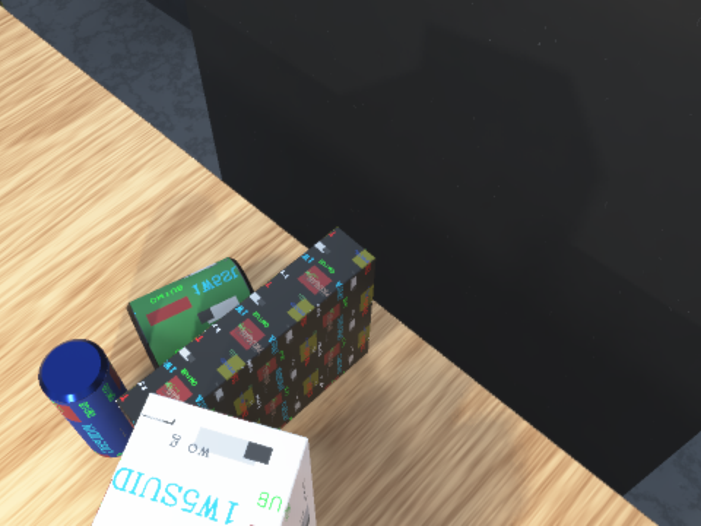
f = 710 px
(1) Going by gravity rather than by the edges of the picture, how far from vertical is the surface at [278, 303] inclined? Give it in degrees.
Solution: 90
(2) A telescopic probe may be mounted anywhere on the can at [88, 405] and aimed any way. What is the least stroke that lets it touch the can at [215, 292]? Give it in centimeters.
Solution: 3.1
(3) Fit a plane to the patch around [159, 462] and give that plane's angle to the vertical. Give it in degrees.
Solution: 90
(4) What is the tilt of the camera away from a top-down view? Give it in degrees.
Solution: 34
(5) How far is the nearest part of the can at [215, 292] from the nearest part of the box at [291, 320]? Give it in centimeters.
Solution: 3.6
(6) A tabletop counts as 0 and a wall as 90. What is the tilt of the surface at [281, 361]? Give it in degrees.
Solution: 90
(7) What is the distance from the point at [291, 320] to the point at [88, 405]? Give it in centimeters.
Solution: 16.8
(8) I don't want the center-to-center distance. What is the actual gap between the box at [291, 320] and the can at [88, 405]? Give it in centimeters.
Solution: 3.4
